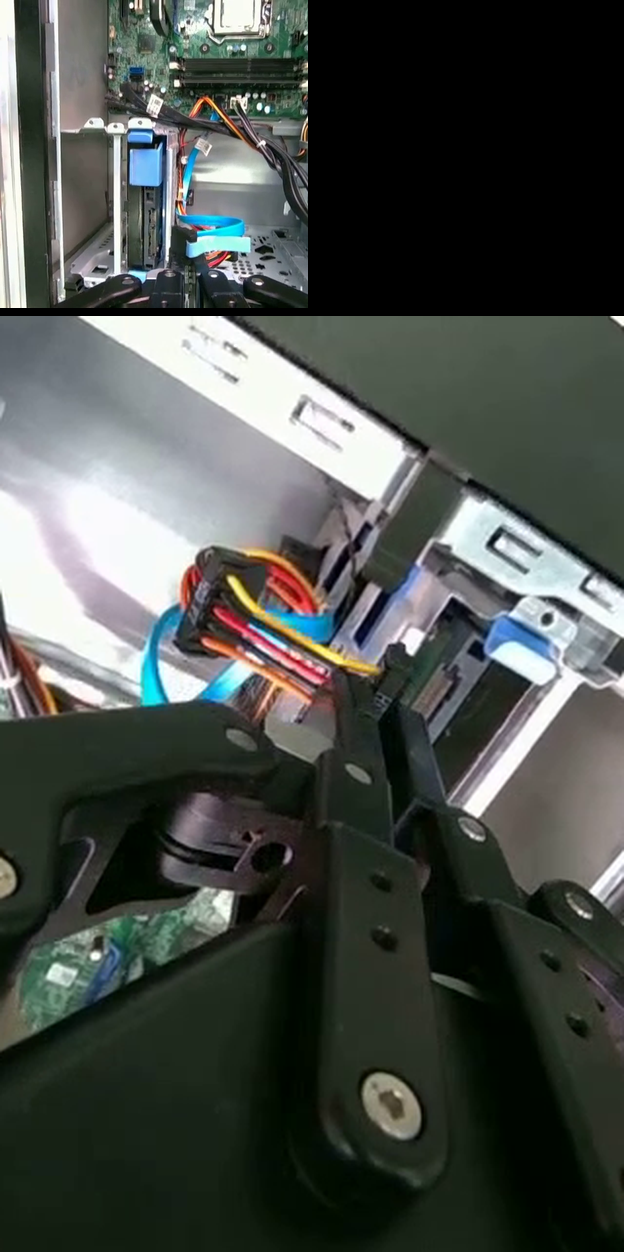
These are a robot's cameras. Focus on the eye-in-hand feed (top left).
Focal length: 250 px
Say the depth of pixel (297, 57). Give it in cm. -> From where the picture was taken, pixel (297, 57) is about 27.7 cm away.
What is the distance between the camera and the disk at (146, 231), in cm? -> In this image, the depth of the disk at (146, 231) is roughly 19.3 cm.
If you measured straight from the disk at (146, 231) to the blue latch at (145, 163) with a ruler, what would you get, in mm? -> From the disk at (146, 231) to the blue latch at (145, 163) it is 53 mm.
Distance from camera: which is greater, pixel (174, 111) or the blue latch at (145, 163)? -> Of pixel (174, 111) and the blue latch at (145, 163), the camera is farther from pixel (174, 111).
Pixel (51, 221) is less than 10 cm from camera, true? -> No
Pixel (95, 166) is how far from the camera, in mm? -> From the viewpoint of this photo, pixel (95, 166) is 306 mm away.
